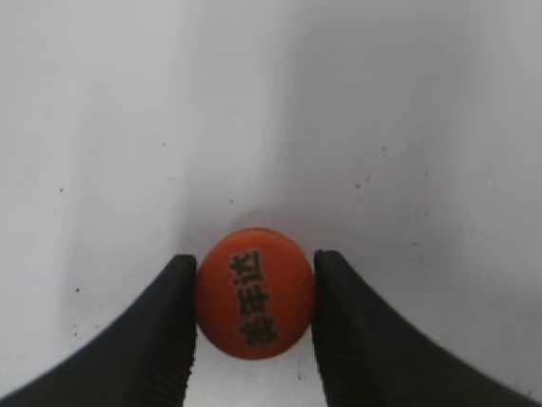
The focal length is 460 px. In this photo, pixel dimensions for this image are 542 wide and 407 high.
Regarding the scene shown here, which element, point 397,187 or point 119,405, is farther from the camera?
point 397,187

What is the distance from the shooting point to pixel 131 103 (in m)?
0.13

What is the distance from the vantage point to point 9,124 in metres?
0.13

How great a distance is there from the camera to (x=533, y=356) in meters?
0.12

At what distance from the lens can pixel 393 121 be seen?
122 millimetres

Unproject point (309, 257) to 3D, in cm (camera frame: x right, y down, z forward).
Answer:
(1.0, 1.5, 12.4)

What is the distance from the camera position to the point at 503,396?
2.55 inches

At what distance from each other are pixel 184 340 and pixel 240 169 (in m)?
0.05

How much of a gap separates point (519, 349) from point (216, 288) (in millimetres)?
80

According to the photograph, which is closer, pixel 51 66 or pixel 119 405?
pixel 119 405

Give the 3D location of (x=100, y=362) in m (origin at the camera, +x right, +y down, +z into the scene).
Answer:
(-0.027, 0.025, 0.073)

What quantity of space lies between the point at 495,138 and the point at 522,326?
0.159ft

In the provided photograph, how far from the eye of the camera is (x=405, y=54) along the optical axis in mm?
121

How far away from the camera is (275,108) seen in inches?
4.86

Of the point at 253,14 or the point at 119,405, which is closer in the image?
the point at 119,405

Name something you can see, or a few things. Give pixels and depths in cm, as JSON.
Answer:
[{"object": "cap", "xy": [255, 306], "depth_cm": 10.1}, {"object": "white table", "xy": [258, 97], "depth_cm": 12.4}]

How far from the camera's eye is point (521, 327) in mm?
122

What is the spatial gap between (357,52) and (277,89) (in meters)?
0.02
